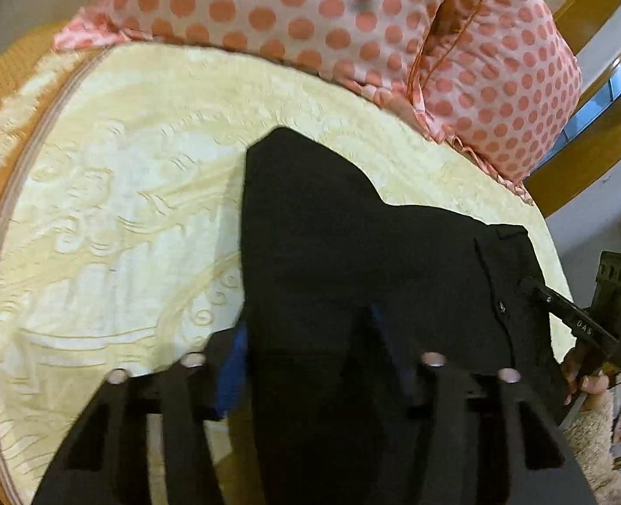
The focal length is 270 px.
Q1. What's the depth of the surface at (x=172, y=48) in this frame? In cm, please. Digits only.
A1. 18.5

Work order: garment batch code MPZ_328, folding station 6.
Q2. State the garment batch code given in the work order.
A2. The garment batch code is MPZ_328.

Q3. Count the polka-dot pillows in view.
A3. There are two polka-dot pillows.

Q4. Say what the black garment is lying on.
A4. On the pale yellow bedspread.

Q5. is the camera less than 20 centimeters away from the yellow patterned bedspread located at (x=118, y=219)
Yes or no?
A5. yes

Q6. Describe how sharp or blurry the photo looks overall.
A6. The photo looks somewhat soft and blurry, with little fine detail.

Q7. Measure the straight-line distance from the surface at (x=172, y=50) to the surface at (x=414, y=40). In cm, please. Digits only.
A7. 28.9

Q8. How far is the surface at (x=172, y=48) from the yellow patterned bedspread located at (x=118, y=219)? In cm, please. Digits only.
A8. 20.9

